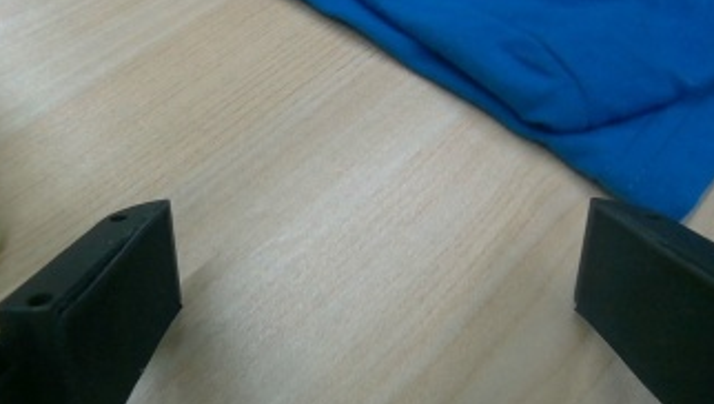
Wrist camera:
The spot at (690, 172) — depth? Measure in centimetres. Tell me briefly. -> The depth of the spot at (690, 172) is 12.0 cm.
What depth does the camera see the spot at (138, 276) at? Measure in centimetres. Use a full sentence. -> The distance between the lens and the spot at (138, 276) is 7.3 cm.
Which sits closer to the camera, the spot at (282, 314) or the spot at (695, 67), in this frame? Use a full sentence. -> Checking the spot at (282, 314) against the spot at (695, 67), the one with less depth is the spot at (282, 314).
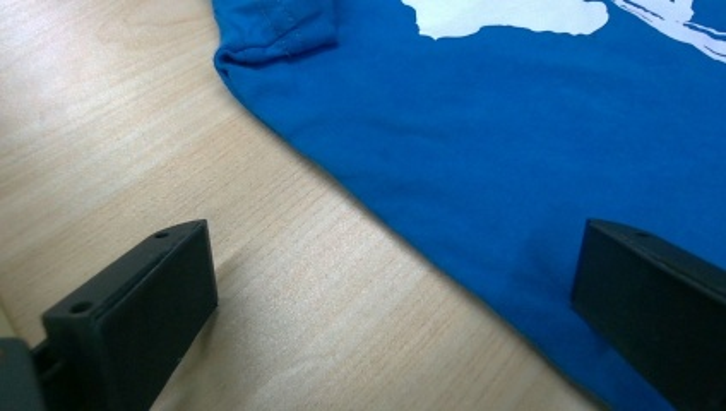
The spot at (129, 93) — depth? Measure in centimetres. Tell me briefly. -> The depth of the spot at (129, 93) is 12.8 cm.
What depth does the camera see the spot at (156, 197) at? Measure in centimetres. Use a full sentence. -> The distance between the lens and the spot at (156, 197) is 10.9 cm.
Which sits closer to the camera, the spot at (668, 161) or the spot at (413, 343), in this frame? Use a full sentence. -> Checking the spot at (668, 161) against the spot at (413, 343), the one with less depth is the spot at (413, 343).
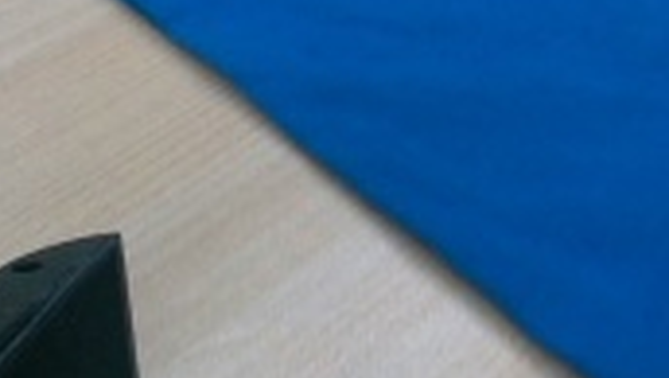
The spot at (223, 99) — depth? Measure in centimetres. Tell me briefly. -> The depth of the spot at (223, 99) is 16.9 cm.
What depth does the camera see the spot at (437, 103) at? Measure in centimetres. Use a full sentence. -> The distance between the lens and the spot at (437, 103) is 16.5 cm.
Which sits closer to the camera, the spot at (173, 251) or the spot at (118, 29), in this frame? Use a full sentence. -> Checking the spot at (173, 251) against the spot at (118, 29), the one with less depth is the spot at (173, 251).
